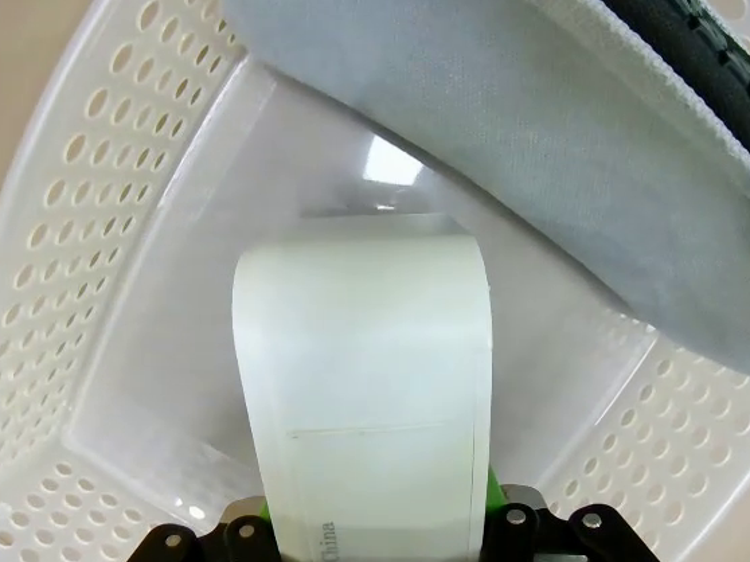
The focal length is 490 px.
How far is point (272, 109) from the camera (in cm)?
15.7
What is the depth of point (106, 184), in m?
0.126
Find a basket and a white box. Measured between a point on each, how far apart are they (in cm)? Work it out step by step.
Basket: pixel (57, 270), depth ≈ 12.6 cm
White box: pixel (359, 378), depth ≈ 8.5 cm
Gap across the image ≈ 9.0 cm
Depth gap = 12.6 - 8.5 = 4.1 cm
Total distance = √(gap across the image² + depth gap²) = √(9.0² + 4.1²) = 9.9 cm
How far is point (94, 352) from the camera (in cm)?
17.8
